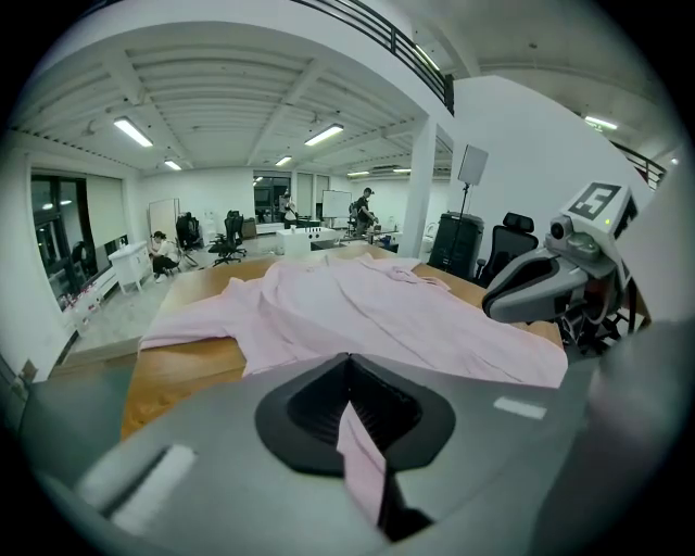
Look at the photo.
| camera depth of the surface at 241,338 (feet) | 0.9 |
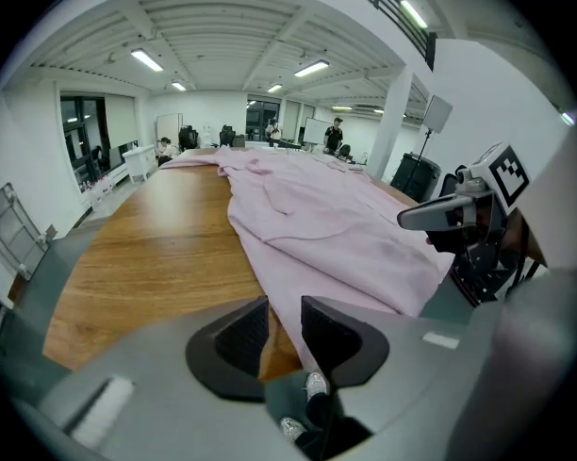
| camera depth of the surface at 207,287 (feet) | 0.4 |
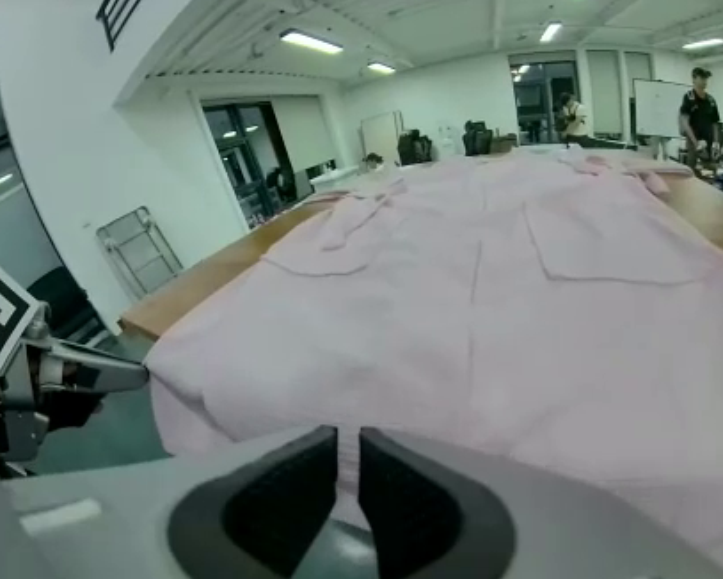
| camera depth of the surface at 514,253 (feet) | 0.7 |
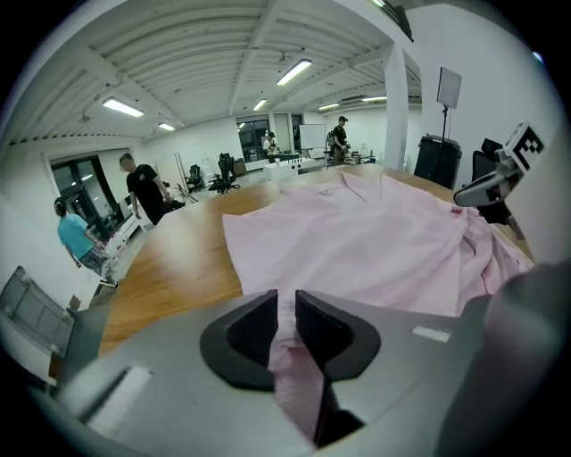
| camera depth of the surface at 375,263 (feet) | 0.5 |
